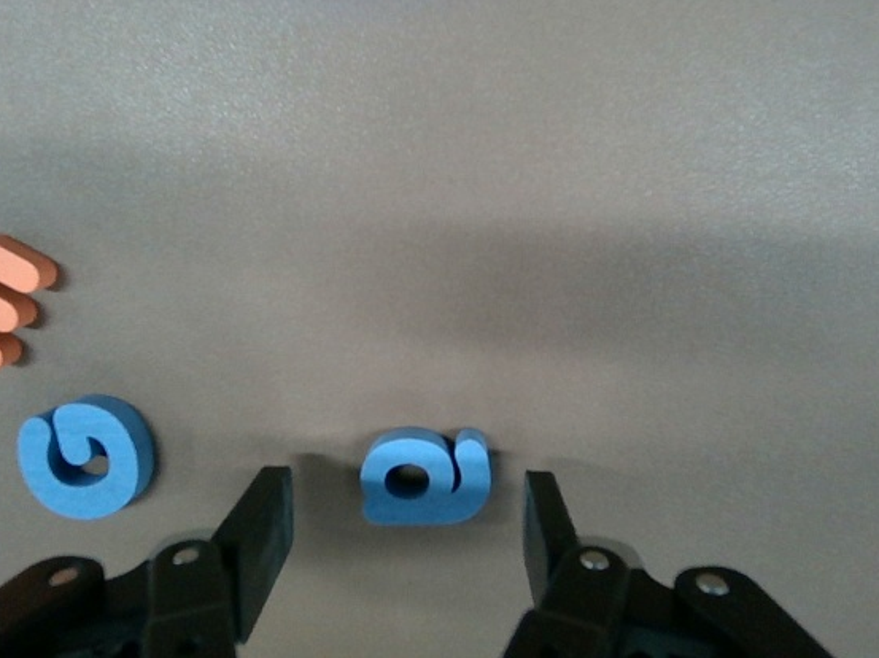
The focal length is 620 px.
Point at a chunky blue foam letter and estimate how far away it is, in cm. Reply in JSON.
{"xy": [61, 439], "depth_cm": 15.6}
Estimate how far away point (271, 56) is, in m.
0.148
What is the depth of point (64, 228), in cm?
15.5
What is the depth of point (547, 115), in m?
0.150
